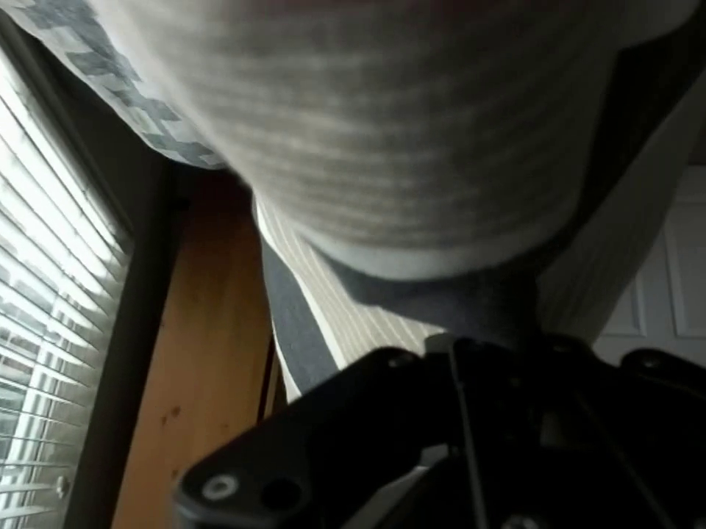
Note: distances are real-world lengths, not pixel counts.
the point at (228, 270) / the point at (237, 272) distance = 0.1 feet
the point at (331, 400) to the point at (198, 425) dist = 4.9 feet
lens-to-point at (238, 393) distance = 4.9 feet
